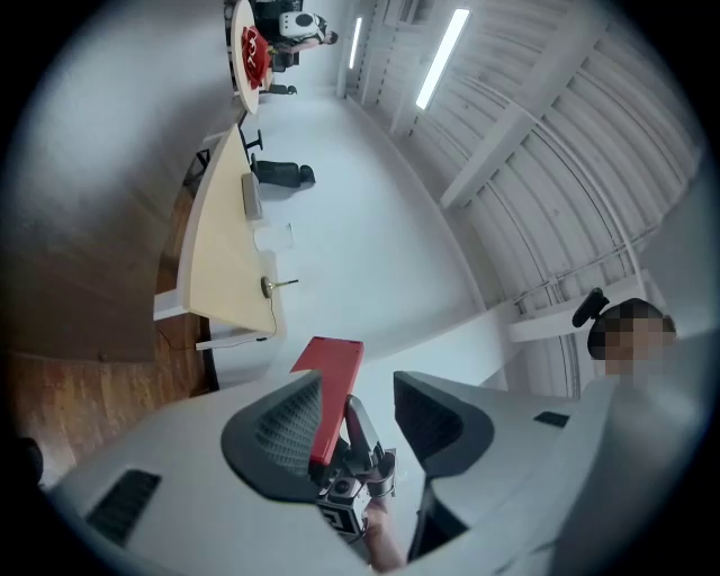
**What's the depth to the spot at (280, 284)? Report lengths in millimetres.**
1013mm

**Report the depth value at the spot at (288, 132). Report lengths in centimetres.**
236.1cm

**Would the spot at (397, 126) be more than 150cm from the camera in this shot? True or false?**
true

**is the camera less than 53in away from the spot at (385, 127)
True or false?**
false

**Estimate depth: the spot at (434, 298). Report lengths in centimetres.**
169.0cm

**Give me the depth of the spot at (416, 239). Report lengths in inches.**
75.4in

